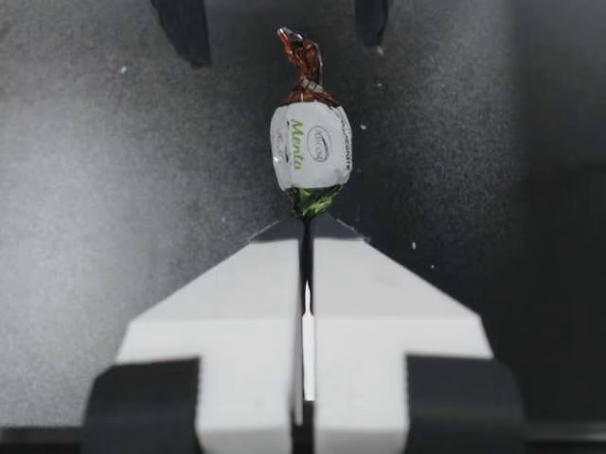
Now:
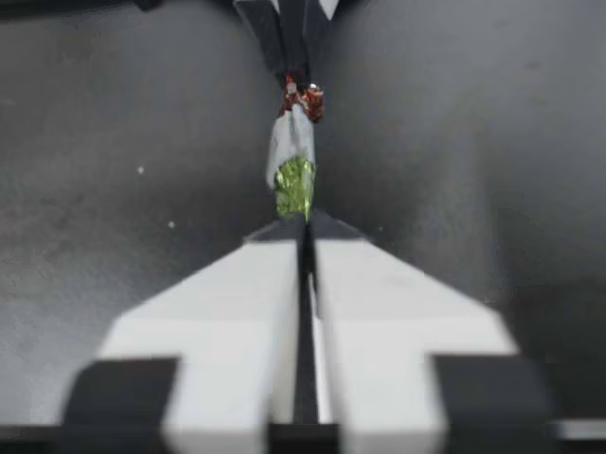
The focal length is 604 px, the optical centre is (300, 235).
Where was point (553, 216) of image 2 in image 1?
[587, 86]
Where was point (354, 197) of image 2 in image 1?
[348, 50]
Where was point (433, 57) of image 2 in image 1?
out of view
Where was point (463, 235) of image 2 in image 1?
[477, 107]
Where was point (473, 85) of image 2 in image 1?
out of view
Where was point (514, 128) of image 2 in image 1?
out of view
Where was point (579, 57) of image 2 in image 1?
out of view
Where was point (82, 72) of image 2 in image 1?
out of view
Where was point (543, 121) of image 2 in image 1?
out of view
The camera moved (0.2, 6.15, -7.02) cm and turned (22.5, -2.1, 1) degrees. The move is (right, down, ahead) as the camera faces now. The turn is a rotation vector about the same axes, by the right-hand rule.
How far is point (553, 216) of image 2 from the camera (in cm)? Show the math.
Match in image 1: (587, 86)
Lens distortion: small
Without the rotation = (587, 86) rotated by (-22.5, 2.1, -1) degrees = (608, 321)
Shift in y = 321 - 216 = 105 px
Pixels from centre = 321 - 235 = 86 px
Depth = (focal length · move down - pixels from centre · move ahead) / shift = (604 · 6.15 - 86 · (-7.02)) / 105 = (3714.6 - (-603.72)) / 105 = 4318.32 / 105 = 41.1 cm
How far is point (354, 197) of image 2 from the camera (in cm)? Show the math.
Match in image 1: (348, 50)
Lens distortion: small
Without the rotation = (348, 50) rotated by (-22.5, 2.1, -1) degrees = (367, 292)
Shift in y = 292 - 197 = 95 px
Pixels from centre = 292 - 235 = 57 px
Depth = (focal length · move down - pixels from centre · move ahead) / shift = (604 · 6.15 - 57 · (-7.02)) / 95 = (3714.6 - (-400.14)) / 95 = 4114.74 / 95 = 43.3 cm
